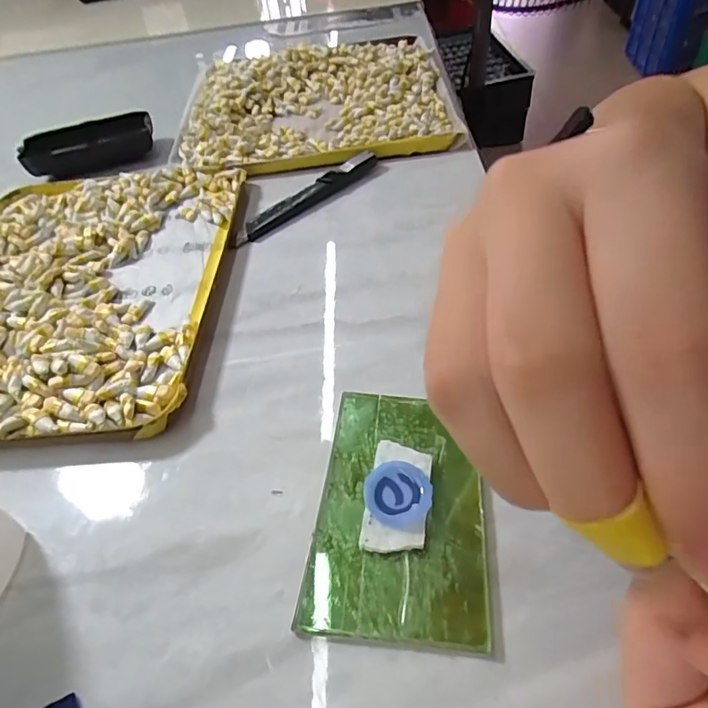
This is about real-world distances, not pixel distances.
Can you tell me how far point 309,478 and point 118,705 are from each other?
10.4cm

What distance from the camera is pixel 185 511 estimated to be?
21.9 centimetres

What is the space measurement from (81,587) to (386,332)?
7.16 inches

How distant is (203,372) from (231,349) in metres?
0.020

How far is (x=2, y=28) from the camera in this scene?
4.385 feet

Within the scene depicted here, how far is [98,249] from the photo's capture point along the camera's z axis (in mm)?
338

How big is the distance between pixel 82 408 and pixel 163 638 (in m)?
0.120

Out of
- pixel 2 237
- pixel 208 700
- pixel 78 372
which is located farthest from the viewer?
pixel 2 237

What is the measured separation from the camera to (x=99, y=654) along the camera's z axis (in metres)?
0.185

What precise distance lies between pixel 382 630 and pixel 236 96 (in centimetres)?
45.1

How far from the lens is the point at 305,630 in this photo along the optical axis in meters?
0.180

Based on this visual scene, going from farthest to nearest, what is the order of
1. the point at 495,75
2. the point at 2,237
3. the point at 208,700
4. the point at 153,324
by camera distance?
the point at 495,75 > the point at 2,237 > the point at 153,324 > the point at 208,700

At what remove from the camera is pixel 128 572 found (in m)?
0.204

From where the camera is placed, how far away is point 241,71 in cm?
48.9

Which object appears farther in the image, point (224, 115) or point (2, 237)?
point (224, 115)

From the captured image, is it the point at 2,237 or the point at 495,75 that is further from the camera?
the point at 495,75

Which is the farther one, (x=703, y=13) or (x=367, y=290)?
(x=703, y=13)

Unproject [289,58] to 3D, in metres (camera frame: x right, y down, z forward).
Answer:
(-0.063, -0.289, 0.489)

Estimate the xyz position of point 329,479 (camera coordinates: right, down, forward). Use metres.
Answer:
(-0.011, 0.055, 0.219)

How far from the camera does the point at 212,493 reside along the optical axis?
22.3 cm

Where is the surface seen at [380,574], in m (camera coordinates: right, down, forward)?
(0.010, 0.084, 0.189)

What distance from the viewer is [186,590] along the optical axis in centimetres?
19.6

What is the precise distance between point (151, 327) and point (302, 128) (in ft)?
0.820
